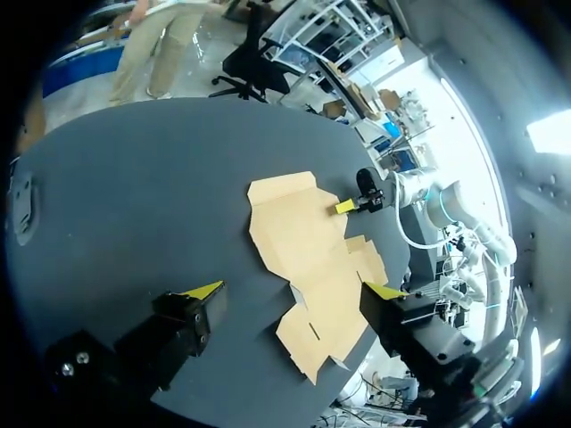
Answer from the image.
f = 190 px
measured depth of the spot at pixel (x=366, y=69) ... 2.606m
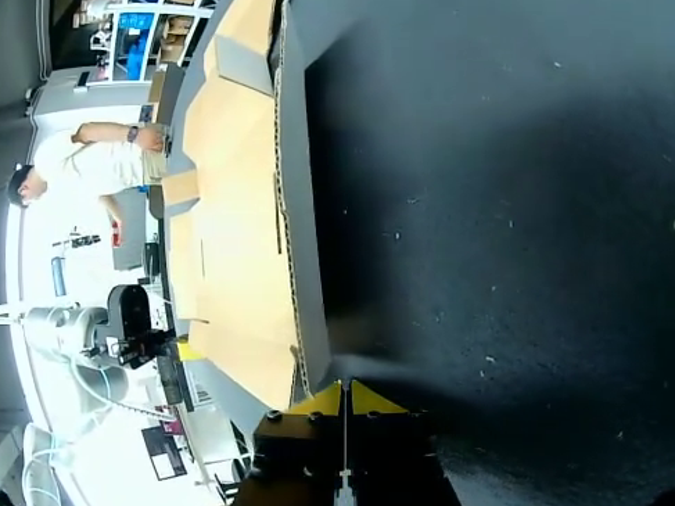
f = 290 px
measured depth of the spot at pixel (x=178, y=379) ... 1.149m
